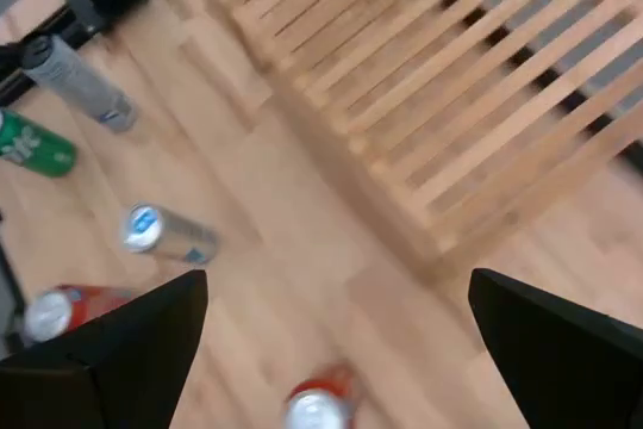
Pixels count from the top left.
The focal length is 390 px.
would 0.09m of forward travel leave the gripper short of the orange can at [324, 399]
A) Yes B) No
A) Yes
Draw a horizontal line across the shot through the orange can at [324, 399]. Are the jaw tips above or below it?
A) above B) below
A) above
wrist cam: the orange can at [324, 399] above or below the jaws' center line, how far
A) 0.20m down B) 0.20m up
A) 0.20m down
